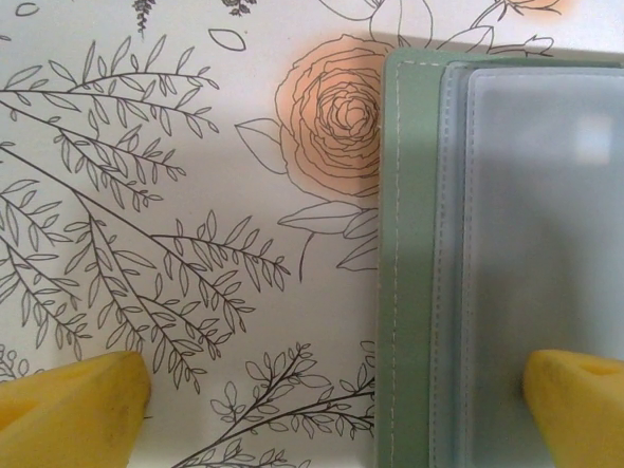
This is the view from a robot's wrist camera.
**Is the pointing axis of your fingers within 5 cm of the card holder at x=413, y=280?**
yes

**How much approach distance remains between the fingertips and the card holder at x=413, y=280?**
roughly 0.8 cm

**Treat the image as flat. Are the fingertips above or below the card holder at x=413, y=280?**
below

